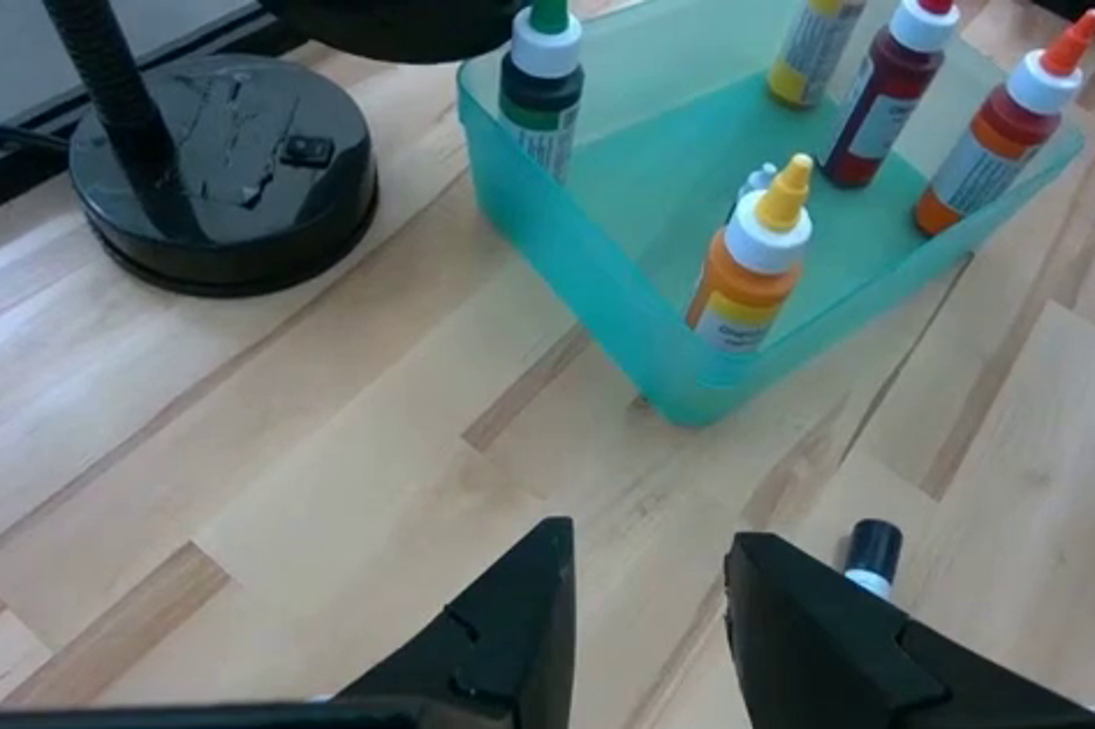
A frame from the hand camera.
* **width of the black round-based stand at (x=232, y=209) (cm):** 11.9
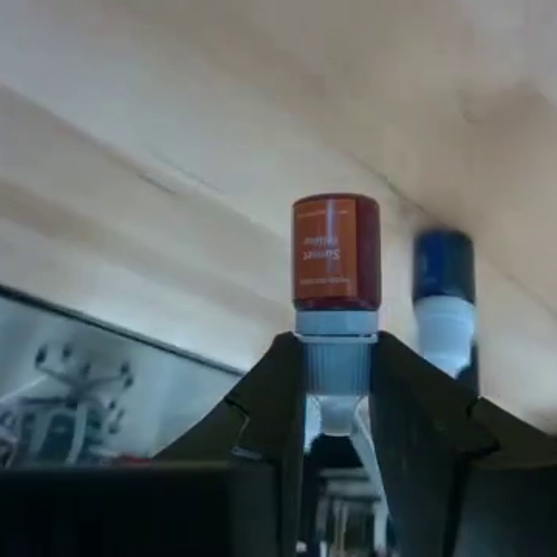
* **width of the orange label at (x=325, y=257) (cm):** 1.2
